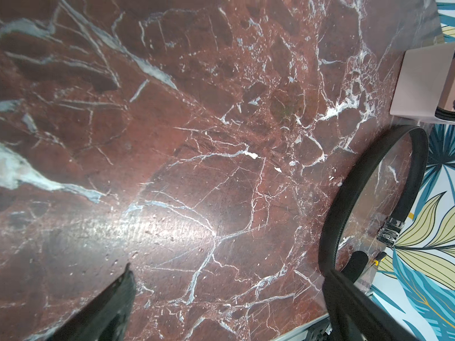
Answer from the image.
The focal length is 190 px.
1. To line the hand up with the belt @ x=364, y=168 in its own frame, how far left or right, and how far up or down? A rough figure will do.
You'd move 25 cm to the right and 7 cm down.
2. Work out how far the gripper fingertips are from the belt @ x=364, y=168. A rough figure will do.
37 cm, roughly.
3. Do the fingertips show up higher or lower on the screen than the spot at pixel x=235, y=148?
The fingertips are lower in the 2D image.
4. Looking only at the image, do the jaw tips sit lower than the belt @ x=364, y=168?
Yes.
